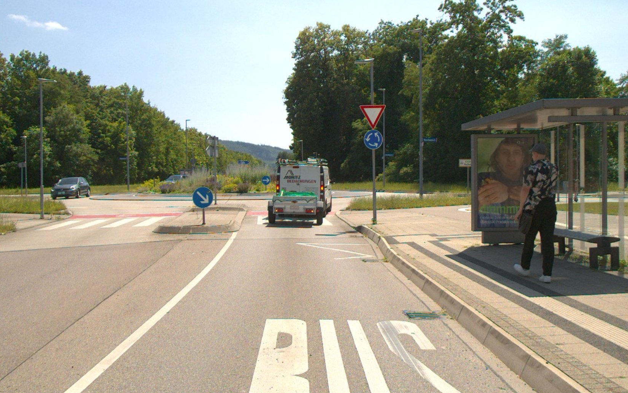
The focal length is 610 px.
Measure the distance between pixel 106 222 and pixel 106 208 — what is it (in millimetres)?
8669

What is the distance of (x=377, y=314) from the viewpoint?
284 inches

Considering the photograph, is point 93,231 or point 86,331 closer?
point 86,331

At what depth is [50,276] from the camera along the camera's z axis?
1019cm

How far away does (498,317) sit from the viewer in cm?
621

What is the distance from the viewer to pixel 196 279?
9506mm

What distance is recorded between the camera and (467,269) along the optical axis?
9351 millimetres

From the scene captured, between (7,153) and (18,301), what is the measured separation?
2748 inches

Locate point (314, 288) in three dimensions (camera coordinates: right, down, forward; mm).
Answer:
(7, 1259, 8894)

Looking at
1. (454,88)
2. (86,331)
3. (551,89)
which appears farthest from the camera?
(454,88)

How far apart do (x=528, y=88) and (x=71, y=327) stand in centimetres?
6342

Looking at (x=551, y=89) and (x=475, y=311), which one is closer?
(x=475, y=311)

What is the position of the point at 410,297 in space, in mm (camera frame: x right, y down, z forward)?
(1305, 1307, 8368)

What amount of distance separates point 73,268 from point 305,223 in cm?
1052

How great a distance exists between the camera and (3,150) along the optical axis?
224ft

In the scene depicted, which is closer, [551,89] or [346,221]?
[346,221]

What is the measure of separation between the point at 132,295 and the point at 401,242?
7.12 meters

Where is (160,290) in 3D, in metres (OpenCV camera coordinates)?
(-2.12, 1.23, 8.52)

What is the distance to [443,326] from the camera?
6.77 metres

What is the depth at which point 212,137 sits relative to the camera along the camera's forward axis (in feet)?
91.3

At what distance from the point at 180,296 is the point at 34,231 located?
1331cm

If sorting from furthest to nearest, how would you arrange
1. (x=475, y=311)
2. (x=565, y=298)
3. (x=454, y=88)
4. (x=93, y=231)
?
(x=454, y=88) > (x=93, y=231) > (x=565, y=298) > (x=475, y=311)

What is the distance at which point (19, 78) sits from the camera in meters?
73.9
